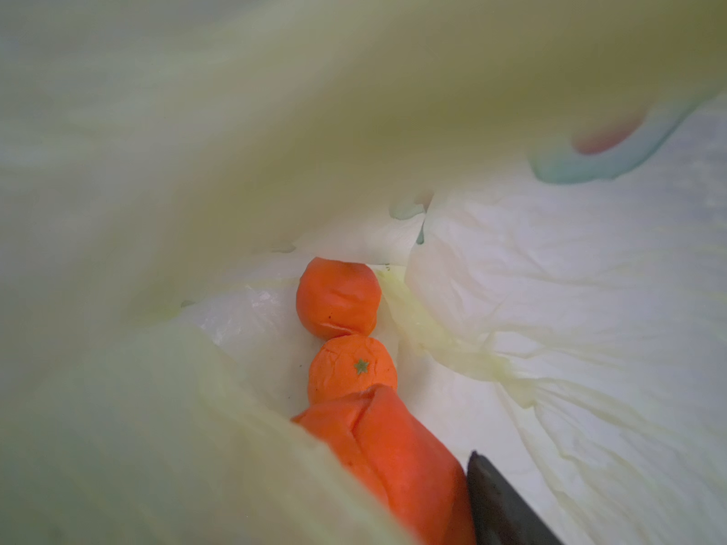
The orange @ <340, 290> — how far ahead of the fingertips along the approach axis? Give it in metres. 0.127 metres.
